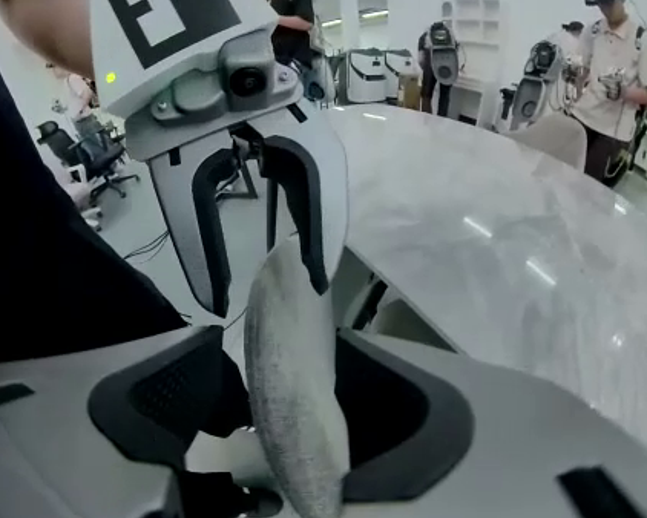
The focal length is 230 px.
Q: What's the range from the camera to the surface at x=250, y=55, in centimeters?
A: approximately 8.9 cm
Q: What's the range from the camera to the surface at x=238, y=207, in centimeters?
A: approximately 169.8 cm
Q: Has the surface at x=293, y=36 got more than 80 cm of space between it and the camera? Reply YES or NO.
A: YES
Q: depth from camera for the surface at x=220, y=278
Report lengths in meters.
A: approximately 0.123 m
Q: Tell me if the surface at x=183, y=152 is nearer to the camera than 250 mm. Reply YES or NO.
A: YES
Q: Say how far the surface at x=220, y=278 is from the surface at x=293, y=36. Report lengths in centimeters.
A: approximately 183.9 cm
